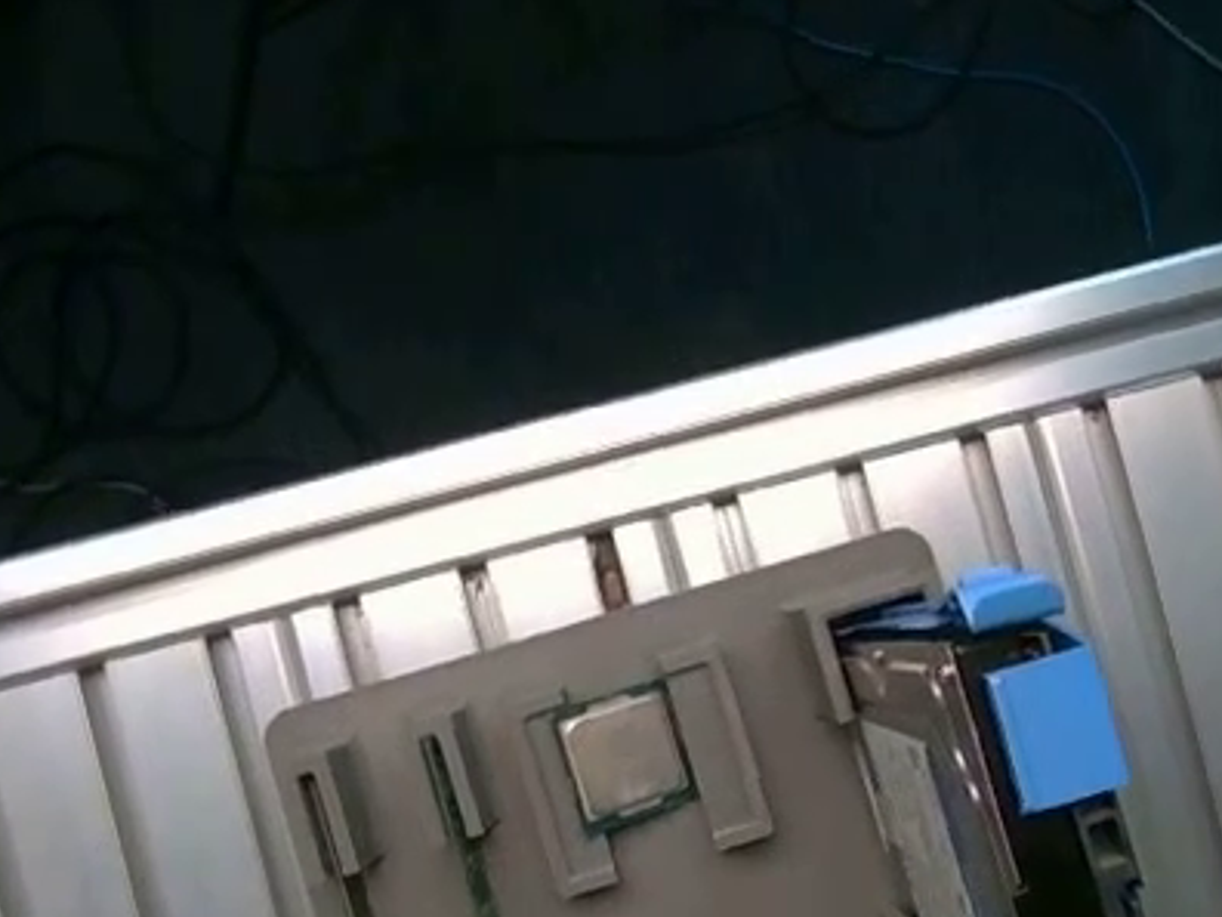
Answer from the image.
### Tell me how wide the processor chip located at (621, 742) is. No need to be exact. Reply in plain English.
Side to side, the width of the processor chip located at (621, 742) is about 0.03 m.

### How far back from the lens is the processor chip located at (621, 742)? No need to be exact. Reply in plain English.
The depth of the processor chip located at (621, 742) is 0.36 m.

